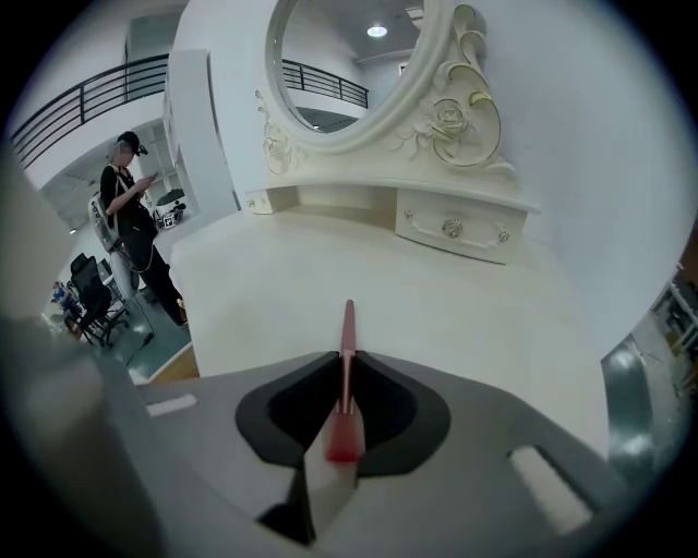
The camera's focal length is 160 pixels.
### Distance of the dressing table at x=458, y=317 relative to the surface at x=393, y=256 (centimeters)? No need to be exact.
13 cm

### The surface at x=235, y=343 is how far from the surface at x=401, y=215 (centimeters)? No need to be exact.
29 cm

### Tell me the distance from the viewpoint to the dressing table at x=458, y=317. [centimeters] No need to be exact.
15 cm

### Tell me how far into the scene the surface at x=401, y=215 sits, measured from the camera. [centimeters] No need to be exact.
25 cm

### What is the distance between the camera and the surface at x=290, y=182 (centimeters)? No need to be exact.
37 cm

### Depth comparison between the surface at x=207, y=244 and the surface at x=363, y=299: which is farther?
the surface at x=207, y=244

